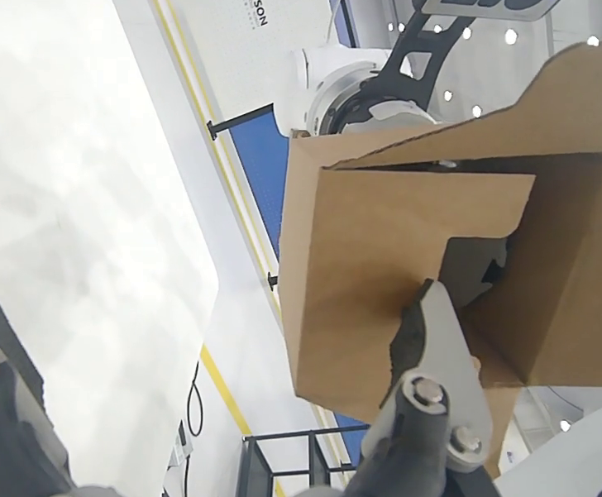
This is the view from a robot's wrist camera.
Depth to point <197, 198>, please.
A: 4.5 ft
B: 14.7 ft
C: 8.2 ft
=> C
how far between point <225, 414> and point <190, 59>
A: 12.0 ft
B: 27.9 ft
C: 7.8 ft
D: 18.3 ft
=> C
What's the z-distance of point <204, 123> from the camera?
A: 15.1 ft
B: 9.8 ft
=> B
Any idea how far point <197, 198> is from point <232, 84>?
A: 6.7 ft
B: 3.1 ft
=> B
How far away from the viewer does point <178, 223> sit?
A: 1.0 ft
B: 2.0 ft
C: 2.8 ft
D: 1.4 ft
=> B
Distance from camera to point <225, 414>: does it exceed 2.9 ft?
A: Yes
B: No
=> A
